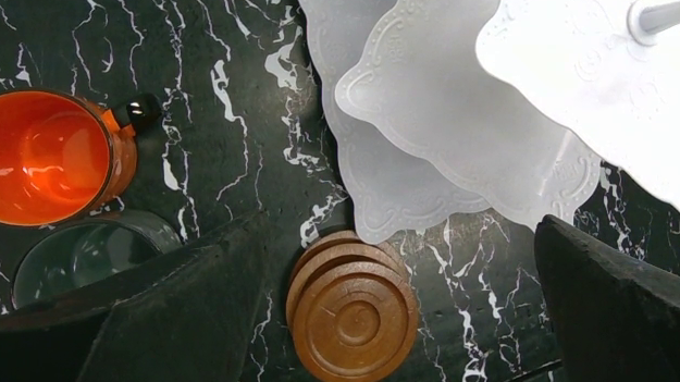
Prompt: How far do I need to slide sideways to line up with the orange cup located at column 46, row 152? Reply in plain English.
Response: Roughly 27.3 cm left.

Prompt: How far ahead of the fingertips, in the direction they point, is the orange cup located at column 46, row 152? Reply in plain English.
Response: I'd say 14.9 cm.

